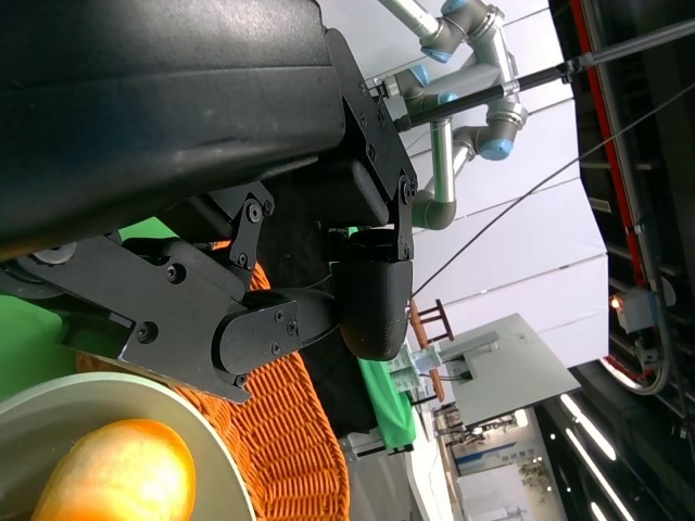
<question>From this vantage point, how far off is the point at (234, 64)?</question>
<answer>It's 0.08 meters away.</answer>
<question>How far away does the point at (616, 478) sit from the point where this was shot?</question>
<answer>About 4.81 meters from the camera.</answer>
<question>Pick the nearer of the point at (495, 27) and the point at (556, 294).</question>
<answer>Looks like the point at (495, 27).</answer>
